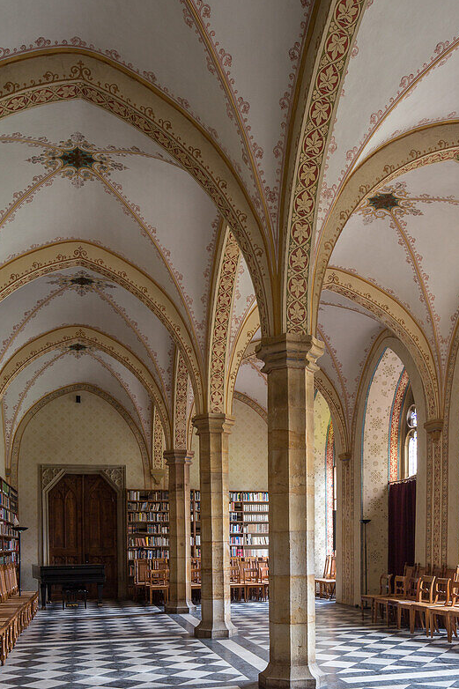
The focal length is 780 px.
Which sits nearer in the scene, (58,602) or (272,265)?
(272,265)

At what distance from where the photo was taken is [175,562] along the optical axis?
47.2ft

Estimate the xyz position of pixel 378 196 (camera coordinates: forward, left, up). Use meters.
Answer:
(10.41, -1.99, 1.98)

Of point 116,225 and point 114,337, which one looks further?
point 114,337

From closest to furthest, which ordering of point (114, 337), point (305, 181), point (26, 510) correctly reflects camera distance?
point (305, 181), point (114, 337), point (26, 510)

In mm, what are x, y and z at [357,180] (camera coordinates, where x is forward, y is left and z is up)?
(8322, -1362, 1748)

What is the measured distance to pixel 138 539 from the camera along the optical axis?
19976 millimetres

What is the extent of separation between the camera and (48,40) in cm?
744

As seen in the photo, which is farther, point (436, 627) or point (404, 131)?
point (436, 627)

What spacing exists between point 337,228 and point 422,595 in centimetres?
640

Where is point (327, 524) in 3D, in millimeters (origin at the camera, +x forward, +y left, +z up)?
(20529, -2602, -4795)

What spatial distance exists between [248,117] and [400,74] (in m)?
1.47

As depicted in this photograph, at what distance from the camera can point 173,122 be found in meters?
7.84

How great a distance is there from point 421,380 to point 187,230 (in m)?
5.12

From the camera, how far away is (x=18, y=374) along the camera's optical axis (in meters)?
17.5

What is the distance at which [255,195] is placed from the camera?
7.71 meters

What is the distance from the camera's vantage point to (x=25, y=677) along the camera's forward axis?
824 cm

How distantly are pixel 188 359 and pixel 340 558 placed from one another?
733cm

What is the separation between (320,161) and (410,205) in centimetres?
390

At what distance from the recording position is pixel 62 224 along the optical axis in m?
11.6

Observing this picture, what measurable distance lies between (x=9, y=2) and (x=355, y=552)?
1267 cm

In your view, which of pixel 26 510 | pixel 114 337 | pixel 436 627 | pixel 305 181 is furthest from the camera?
pixel 26 510

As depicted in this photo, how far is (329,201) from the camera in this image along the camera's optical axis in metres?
7.72
